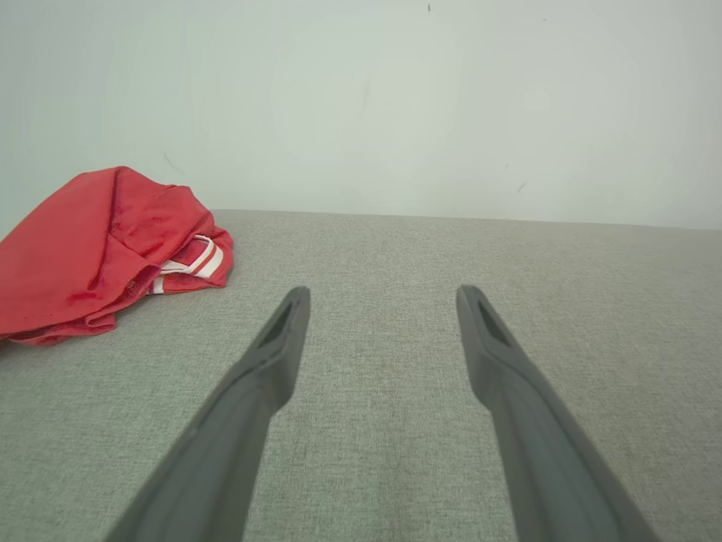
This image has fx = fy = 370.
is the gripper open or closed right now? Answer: it's open
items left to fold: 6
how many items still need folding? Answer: 6 items
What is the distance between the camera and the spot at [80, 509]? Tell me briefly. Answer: Looks like 16.8 cm.
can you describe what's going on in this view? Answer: a two-fingered gripper is reaching over a grey, fabric-looking surface with a pale wall behind it. a crumpled red piece of cloth with white stripes lies off to the left, and the rest of the surface is empty.
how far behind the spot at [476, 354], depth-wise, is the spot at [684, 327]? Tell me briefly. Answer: The spot at [684, 327] is farther by 18.0 cm.
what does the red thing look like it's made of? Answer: some kind of fabric
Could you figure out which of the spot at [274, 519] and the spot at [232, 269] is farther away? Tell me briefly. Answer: Probably the spot at [232, 269].
